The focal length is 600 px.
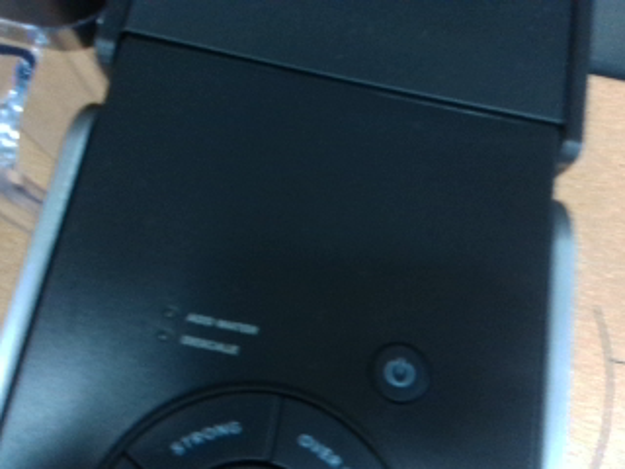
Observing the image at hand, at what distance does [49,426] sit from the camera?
0.398 ft

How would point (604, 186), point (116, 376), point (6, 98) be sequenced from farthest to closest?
1. point (604, 186)
2. point (6, 98)
3. point (116, 376)

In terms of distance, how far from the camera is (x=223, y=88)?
143mm

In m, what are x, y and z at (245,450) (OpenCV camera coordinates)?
(-0.015, 0.043, 0.120)

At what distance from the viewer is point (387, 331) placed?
12.9 cm

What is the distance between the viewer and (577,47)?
0.152 meters

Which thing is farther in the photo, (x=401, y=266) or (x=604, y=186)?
(x=604, y=186)

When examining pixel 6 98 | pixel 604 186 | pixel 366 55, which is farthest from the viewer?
pixel 604 186

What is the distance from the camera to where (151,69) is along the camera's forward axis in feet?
0.469

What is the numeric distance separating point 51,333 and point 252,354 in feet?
0.139

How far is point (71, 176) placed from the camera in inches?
5.34

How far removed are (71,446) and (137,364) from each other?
0.020m

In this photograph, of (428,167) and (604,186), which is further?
(604,186)

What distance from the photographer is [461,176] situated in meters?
0.140

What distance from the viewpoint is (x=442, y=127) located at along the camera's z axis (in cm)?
14.4

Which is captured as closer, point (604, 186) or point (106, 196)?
point (106, 196)

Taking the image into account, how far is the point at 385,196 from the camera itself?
0.452 ft

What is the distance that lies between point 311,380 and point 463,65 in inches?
3.32

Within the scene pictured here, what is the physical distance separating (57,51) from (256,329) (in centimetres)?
10.7

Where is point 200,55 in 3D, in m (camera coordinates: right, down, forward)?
(-0.029, -0.043, 0.145)

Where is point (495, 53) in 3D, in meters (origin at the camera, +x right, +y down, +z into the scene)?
(0.043, -0.045, 0.150)

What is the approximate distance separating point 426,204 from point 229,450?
6.8 cm
